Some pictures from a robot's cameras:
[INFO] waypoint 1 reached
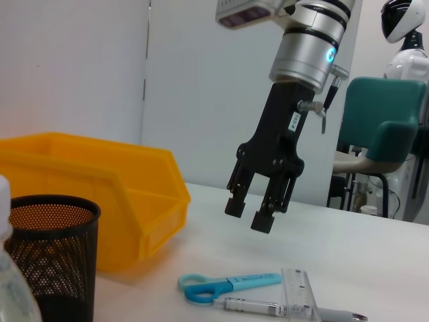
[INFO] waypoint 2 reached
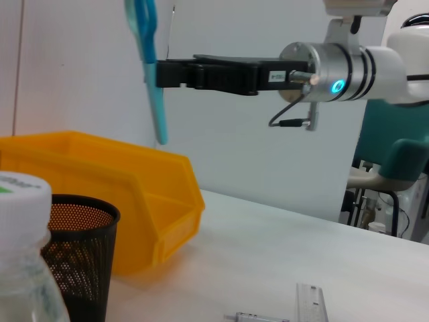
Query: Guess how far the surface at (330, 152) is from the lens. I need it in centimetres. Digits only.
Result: 79
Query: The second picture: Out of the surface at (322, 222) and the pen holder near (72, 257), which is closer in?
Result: pen holder near (72, 257)
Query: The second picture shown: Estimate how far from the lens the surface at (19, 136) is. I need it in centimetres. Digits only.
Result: 49
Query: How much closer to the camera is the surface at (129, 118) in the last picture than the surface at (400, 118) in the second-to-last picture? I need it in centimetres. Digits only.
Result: 83
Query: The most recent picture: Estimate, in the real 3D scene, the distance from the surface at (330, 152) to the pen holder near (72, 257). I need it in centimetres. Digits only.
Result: 60
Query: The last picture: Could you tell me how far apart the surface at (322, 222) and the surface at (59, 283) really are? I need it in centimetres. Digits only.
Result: 56
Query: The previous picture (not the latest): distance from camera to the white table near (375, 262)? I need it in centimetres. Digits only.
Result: 56
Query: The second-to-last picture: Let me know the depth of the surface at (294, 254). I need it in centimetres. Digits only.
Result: 55
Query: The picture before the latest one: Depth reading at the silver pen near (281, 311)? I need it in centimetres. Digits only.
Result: 40
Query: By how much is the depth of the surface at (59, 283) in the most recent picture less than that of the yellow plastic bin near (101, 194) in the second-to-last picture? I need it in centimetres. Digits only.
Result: 12
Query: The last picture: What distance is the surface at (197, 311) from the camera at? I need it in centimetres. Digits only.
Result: 41
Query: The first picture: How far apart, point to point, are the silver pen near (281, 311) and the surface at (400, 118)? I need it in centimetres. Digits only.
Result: 139
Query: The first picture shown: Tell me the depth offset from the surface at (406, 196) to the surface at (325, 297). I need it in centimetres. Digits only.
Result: -152
